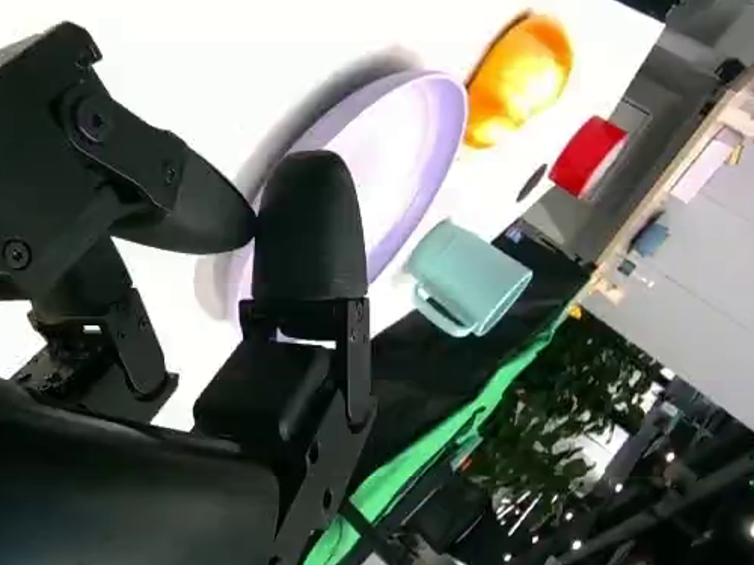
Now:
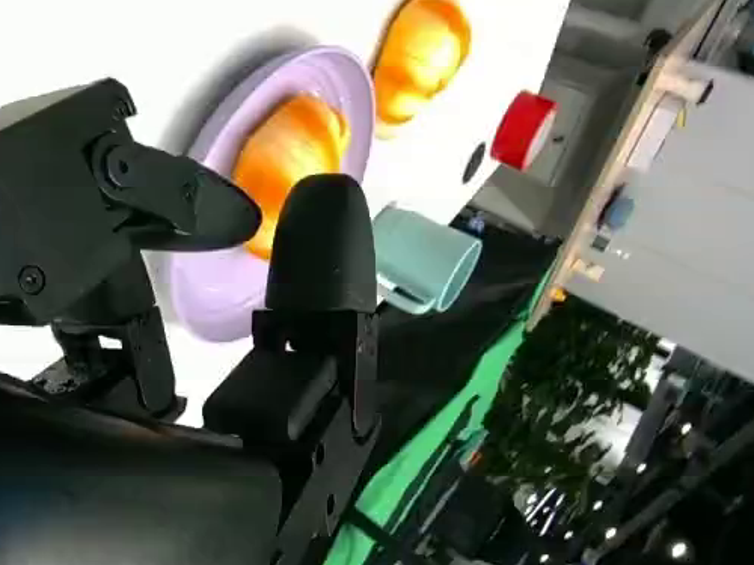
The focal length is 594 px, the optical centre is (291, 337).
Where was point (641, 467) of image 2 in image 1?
[619, 487]
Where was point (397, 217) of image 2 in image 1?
[450, 234]
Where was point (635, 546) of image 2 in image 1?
[599, 561]
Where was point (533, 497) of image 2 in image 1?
[507, 499]
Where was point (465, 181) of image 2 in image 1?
[518, 200]
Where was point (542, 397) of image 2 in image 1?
[536, 405]
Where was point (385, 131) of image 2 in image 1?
[465, 154]
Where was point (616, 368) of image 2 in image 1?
[614, 389]
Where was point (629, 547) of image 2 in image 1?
[592, 561]
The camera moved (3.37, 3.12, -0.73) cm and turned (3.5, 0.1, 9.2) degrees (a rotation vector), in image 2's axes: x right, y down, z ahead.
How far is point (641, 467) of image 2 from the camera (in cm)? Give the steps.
In image 1: (619, 487)
Lens distortion: small
Without the rotation = (619, 487) rotated by (-3.5, -0.1, -9.2) degrees = (645, 470)
Parallax in x = 645 - 641 = 4 px, too small to triangulate
Estimated depth: about 472.3 cm
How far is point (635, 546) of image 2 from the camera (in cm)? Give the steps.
In image 1: (599, 561)
Lens distortion: small
Without the rotation = (599, 561) rotated by (-3.5, -0.1, -9.2) degrees = (640, 549)
Parallax in x = 640 - 635 = 5 px, too small to triangulate
Estimated depth: about 485.9 cm
